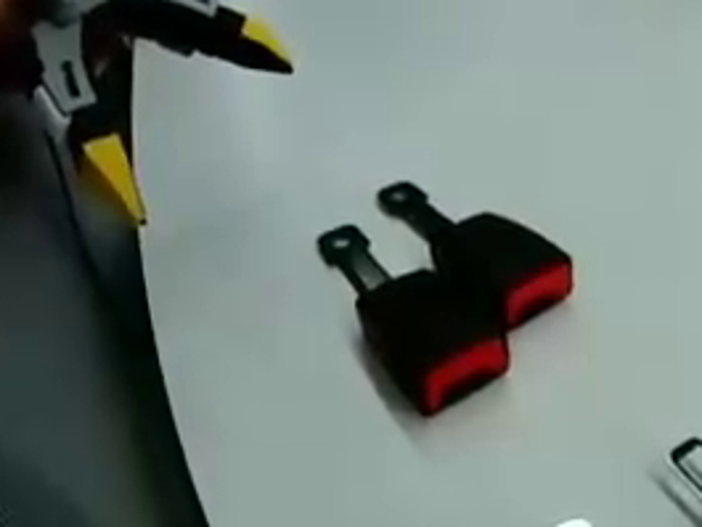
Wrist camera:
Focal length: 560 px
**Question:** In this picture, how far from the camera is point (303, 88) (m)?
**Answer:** Approximately 0.586 meters

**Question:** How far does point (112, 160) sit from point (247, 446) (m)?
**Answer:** Approximately 0.163 meters

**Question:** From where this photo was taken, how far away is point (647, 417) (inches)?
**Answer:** Approximately 9.0 inches

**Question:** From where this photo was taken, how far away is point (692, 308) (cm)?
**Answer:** Approximately 27.5 centimeters

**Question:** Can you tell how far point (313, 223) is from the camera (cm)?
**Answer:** Approximately 38.8 centimeters

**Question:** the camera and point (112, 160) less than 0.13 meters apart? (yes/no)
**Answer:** No

